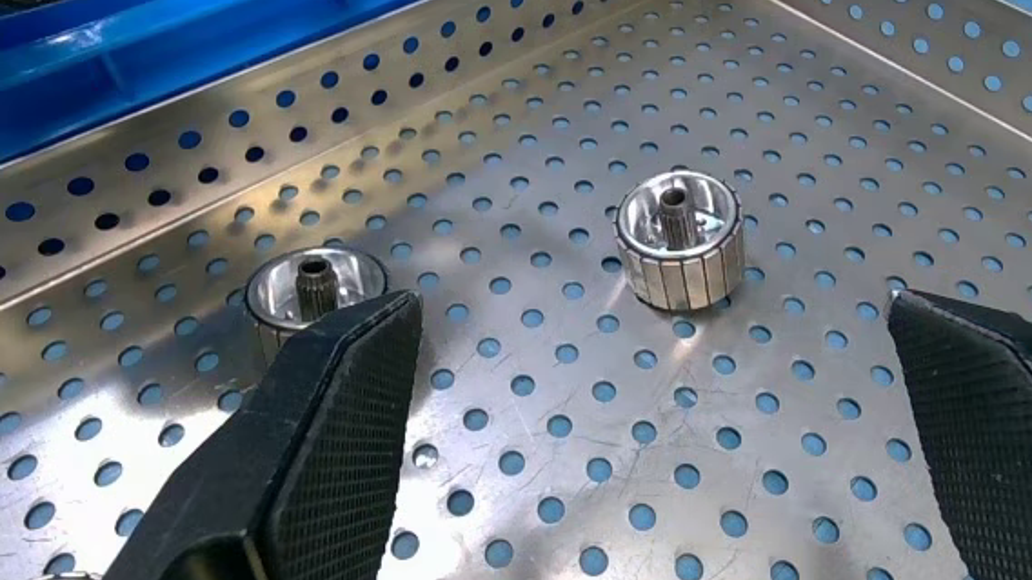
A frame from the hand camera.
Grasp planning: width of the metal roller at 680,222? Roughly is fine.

Probably around 3 cm.

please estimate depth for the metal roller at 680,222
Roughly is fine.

About 19 cm.

